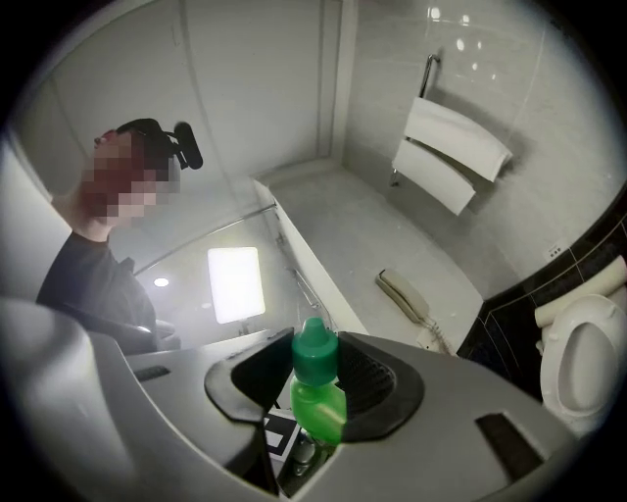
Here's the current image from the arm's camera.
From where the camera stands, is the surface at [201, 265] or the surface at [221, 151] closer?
the surface at [221, 151]
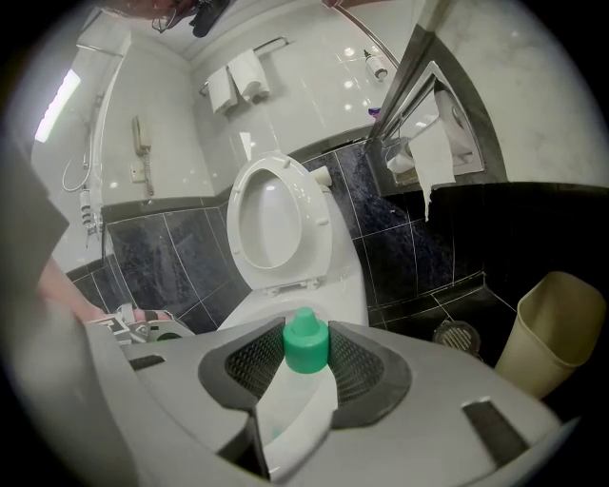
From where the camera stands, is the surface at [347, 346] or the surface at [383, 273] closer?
the surface at [347, 346]
